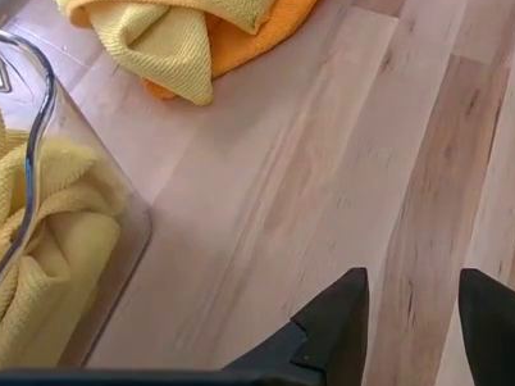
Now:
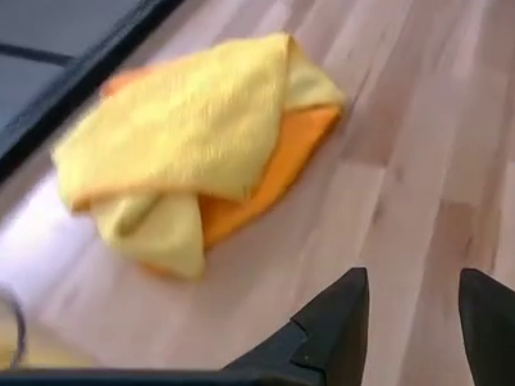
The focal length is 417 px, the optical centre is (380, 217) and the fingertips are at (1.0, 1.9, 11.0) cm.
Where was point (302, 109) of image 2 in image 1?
out of view
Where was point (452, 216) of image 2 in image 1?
[461, 70]
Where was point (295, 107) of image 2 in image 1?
out of view
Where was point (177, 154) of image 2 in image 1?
out of view
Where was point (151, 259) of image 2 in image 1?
[157, 79]
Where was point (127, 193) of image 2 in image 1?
out of view
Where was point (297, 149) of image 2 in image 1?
out of view
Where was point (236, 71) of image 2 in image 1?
out of view
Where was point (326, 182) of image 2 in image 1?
[336, 26]
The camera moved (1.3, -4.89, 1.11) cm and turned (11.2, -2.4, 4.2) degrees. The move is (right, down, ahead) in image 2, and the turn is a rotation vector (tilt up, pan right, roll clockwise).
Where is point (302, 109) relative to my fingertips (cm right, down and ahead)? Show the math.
Match in image 1: out of view, so can't triangulate
Depth by eye ≈ 31.8 cm
Right of the camera = (x - centre x) · depth / focal length = (302 - 380) · 31.8 / 417 = -5.9 cm
Down from the camera = (y - centre y) · depth / focal length = (109 - 217) · 31.8 / 417 = -8.2 cm
Offset = (right, down, depth) - fingertips = (-5.9, -8.2, 31.8) - (1.0, 1.9, 11.0) = (-6.9, -10.1, 20.8) cm
Between the fingers? no
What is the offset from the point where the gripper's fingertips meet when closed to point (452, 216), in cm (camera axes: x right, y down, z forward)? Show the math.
Match in image 1: (461, 70)
Lens distortion: small
Corrected for the turn = (461, 70) rotated by (-11.2, 2.4, -4.2) degrees = (467, 150)
Parallax in y = 150 - 216 = -66 px
Pixels from centre = 150 - 217 = -67 px
Depth = (focal length · move down - pixels from centre · move ahead) / parallax = (417 · (-4.89) - (-67) · 1.11) / (-66) = (-2039.13 - (-74.37)) / (-66) = -1964.76 / (-66) = 29.8 cm
Right of the camera = (x - centre x) · depth / focal length = (452 - 380) · 29.8 / 417 = 5.1 cm
Down from the camera = (y - centre y) · depth / focal length = (216 - 217) · 29.8 / 417 = -0.1 cm
Offset = (right, down, depth) - fingertips = (5.1, -0.1, 29.8) - (1.0, 1.9, 11.0) = (4.1, -2.0, 18.8) cm
Between the fingers? no
